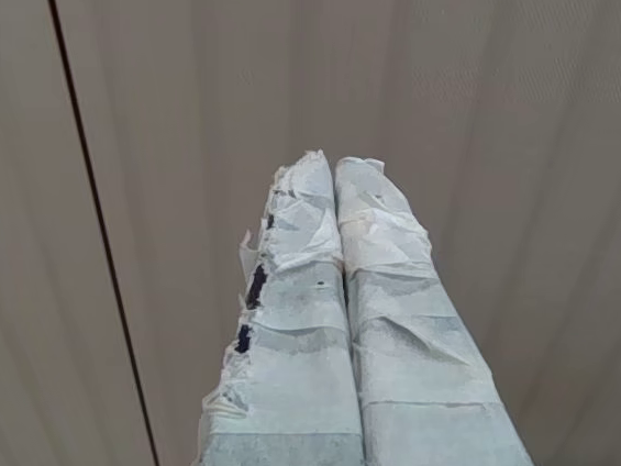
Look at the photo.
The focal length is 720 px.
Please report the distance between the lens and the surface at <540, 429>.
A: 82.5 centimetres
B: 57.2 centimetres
B
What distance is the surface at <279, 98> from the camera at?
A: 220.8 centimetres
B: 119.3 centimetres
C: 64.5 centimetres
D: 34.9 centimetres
D
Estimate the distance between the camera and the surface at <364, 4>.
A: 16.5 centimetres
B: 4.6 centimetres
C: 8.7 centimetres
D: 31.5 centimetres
D
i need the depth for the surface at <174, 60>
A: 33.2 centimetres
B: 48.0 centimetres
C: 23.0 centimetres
A
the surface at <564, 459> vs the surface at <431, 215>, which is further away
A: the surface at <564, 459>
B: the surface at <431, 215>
A
